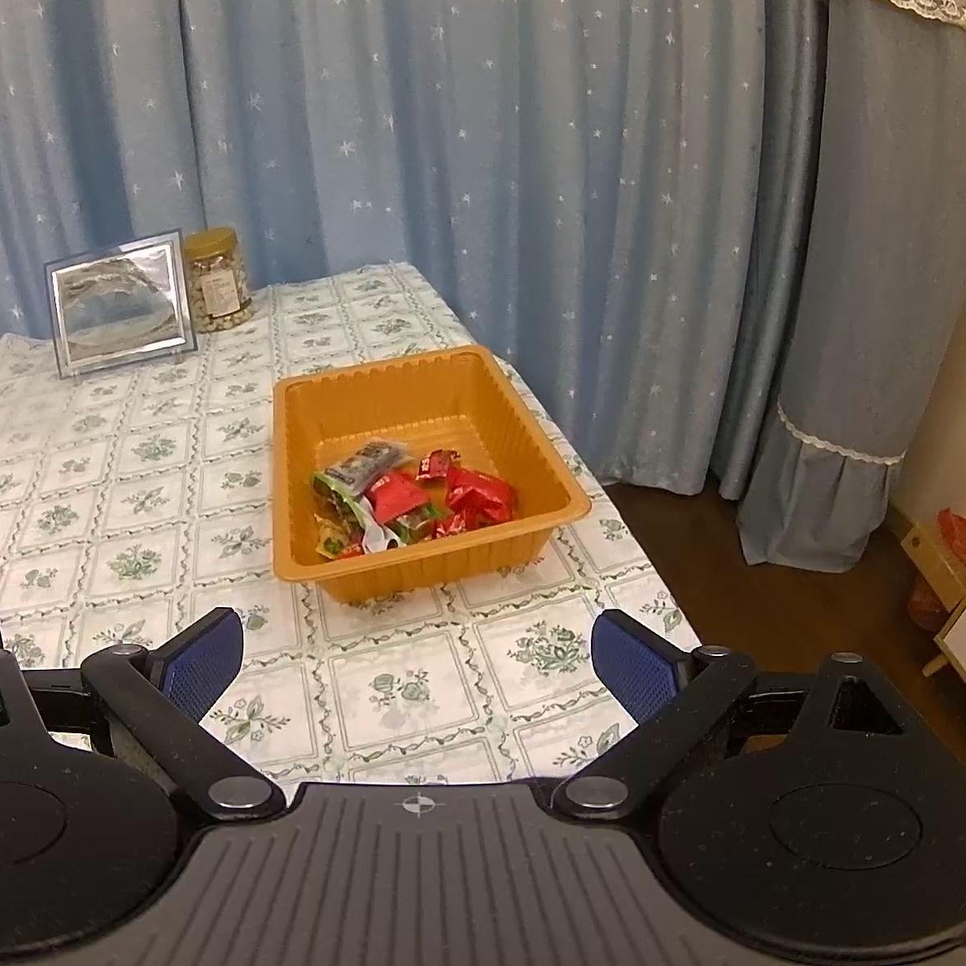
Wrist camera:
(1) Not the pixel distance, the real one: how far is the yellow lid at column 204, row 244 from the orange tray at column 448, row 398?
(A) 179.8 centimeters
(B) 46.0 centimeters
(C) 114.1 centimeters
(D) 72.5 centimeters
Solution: B
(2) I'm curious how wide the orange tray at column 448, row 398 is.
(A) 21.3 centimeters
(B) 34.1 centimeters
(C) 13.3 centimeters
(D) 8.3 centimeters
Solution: A
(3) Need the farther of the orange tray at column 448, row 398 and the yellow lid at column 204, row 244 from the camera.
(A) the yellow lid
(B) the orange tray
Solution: A
